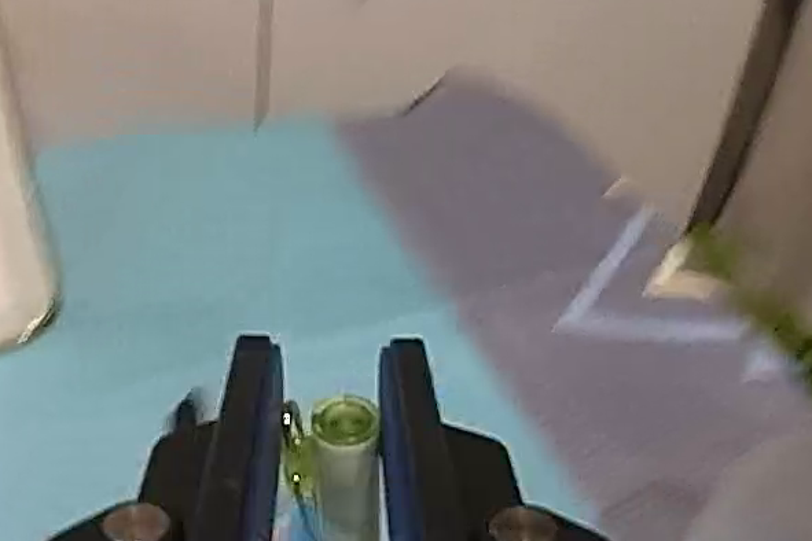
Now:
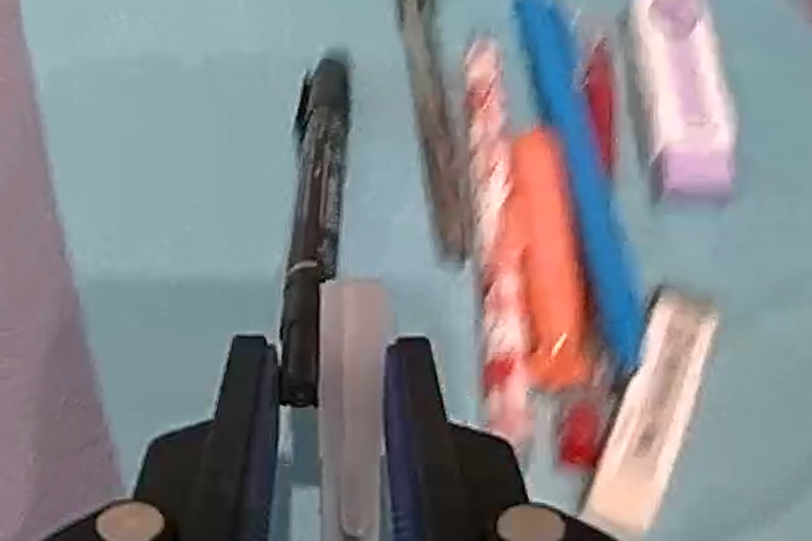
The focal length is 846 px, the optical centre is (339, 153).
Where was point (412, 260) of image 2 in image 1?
out of view
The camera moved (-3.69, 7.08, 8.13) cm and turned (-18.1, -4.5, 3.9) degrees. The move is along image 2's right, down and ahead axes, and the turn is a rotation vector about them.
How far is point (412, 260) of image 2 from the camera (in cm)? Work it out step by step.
Match in image 1: out of view, so can't triangulate
Estimated depth ~ 20.6 cm
